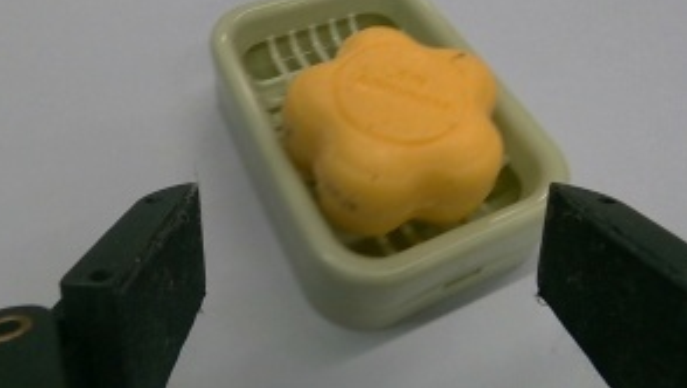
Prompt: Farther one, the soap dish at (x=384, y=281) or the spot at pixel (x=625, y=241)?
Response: The soap dish at (x=384, y=281).

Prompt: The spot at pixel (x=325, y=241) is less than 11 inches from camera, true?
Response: Yes.

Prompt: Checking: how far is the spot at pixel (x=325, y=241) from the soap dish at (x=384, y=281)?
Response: 0.8 inches.

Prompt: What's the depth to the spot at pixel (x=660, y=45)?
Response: 9.4 inches.

